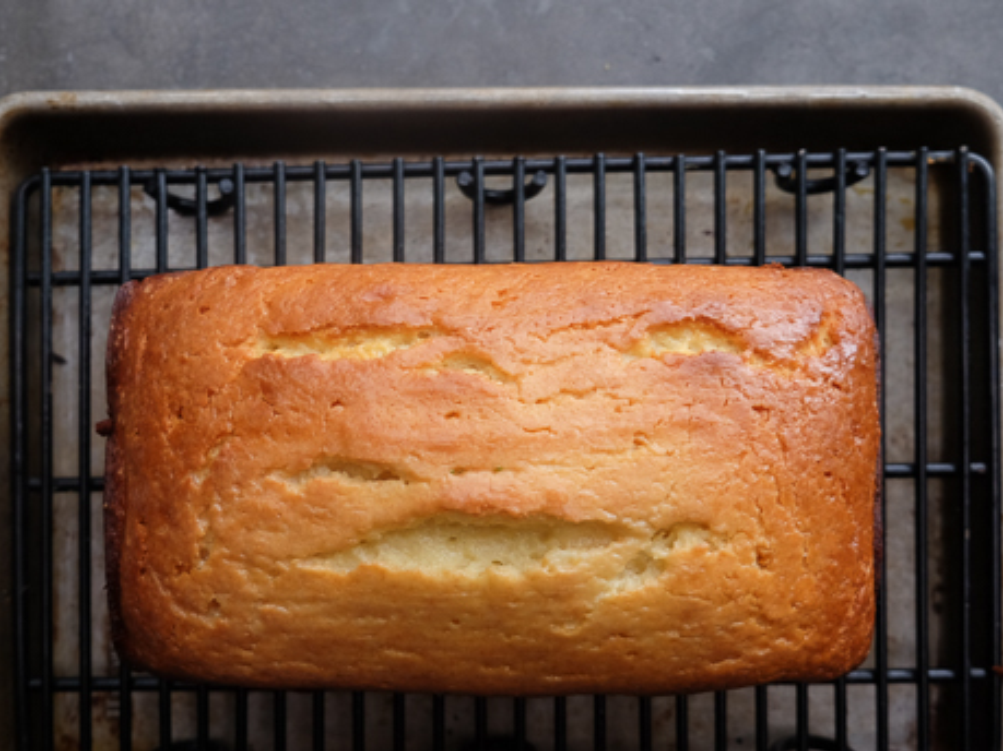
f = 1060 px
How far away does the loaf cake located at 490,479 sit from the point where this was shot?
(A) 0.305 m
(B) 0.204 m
A
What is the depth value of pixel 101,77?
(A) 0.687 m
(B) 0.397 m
B
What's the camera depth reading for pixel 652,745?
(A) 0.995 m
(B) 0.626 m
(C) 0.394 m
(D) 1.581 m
C
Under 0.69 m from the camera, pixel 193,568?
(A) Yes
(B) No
A
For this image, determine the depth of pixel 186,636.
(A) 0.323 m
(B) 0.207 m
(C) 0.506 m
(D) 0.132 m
A
